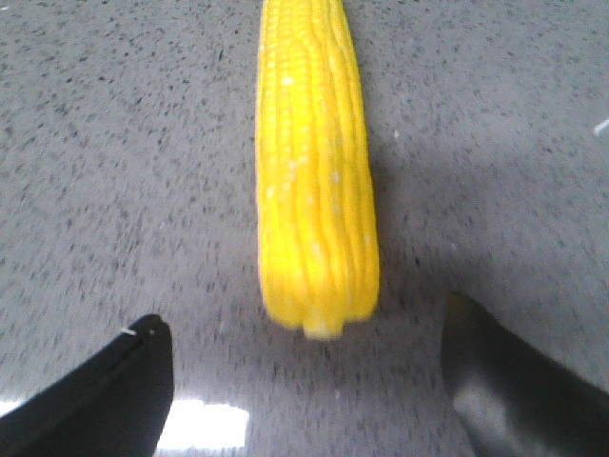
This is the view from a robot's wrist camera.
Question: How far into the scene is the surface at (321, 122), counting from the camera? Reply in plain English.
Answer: The surface at (321, 122) lies at roughly 0.187 m from the camera.

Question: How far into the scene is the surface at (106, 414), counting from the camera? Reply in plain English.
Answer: The surface at (106, 414) lies at roughly 0.082 m from the camera.

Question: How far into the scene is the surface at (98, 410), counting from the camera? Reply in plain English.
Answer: The surface at (98, 410) lies at roughly 0.079 m from the camera.

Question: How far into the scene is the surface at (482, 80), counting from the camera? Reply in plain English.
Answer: The surface at (482, 80) lies at roughly 0.247 m from the camera.

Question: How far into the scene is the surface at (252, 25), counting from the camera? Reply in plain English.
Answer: The surface at (252, 25) lies at roughly 0.246 m from the camera.

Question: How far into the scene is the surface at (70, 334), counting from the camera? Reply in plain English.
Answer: The surface at (70, 334) lies at roughly 0.209 m from the camera.

